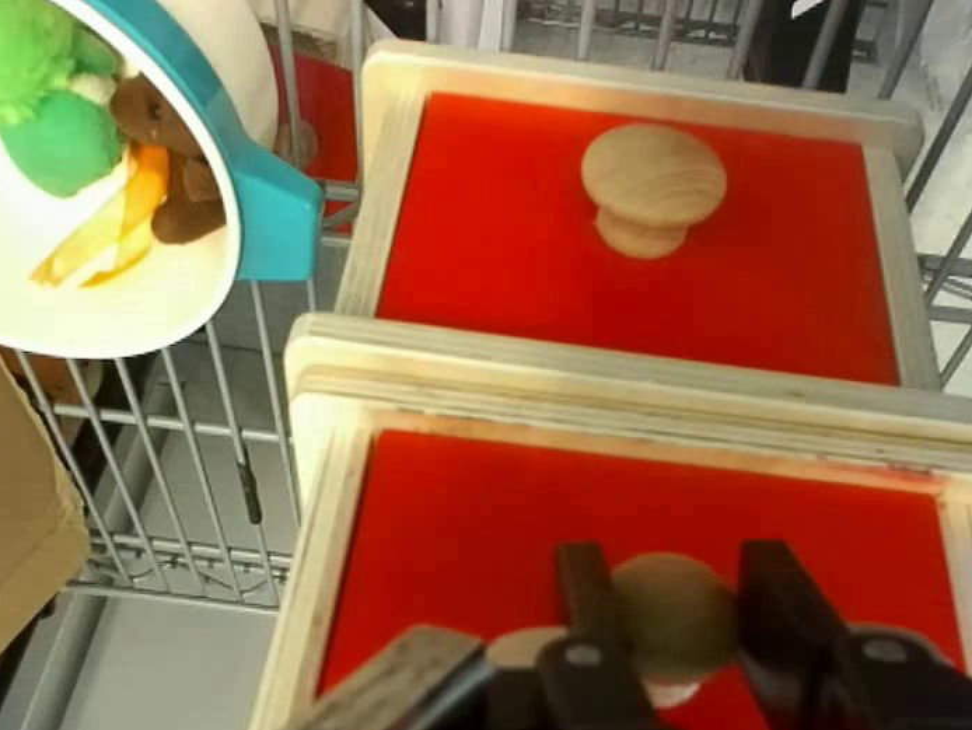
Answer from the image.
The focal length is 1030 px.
### what depth is the round wooden knob @ 654,173 at
I'd say 23.0 centimeters.

### What's the round wooden knob @ 654,173's width?
Probably around 3.0 centimeters.

